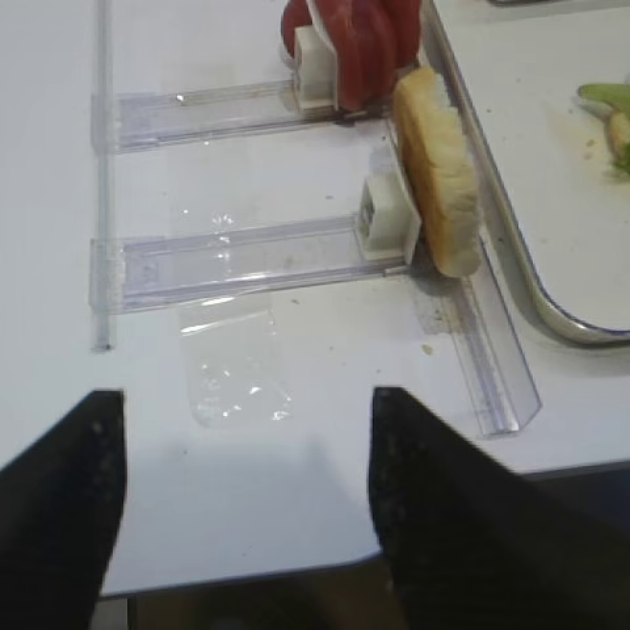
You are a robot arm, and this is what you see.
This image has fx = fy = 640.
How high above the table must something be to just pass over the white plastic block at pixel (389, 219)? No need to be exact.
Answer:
about 0.05 m
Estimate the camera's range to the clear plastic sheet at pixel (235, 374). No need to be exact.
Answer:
about 0.29 m
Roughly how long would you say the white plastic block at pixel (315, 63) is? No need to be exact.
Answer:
about 0.04 m
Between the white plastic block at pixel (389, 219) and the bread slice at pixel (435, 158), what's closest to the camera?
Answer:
the bread slice
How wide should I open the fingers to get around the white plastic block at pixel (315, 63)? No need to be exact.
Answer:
about 0.02 m
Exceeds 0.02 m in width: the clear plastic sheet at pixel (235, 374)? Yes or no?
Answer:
yes
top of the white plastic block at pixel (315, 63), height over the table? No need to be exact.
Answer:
about 0.04 m
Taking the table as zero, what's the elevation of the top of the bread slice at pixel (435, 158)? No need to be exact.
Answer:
about 0.09 m
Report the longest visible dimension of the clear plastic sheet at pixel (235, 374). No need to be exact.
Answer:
about 0.06 m
